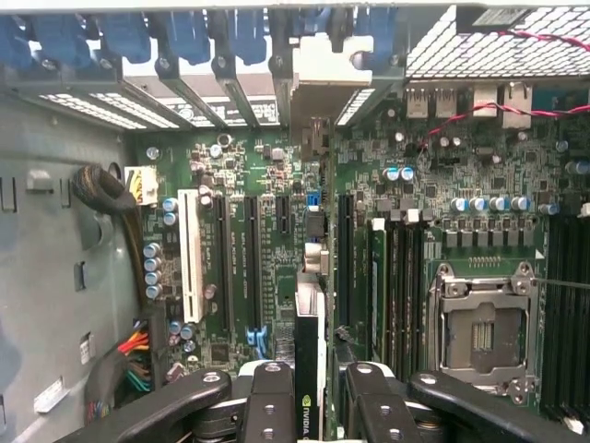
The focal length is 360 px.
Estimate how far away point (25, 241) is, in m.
0.148
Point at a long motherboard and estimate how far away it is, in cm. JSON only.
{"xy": [441, 217], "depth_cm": 24.2}
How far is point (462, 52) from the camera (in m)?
0.160
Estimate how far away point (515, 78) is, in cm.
20.1
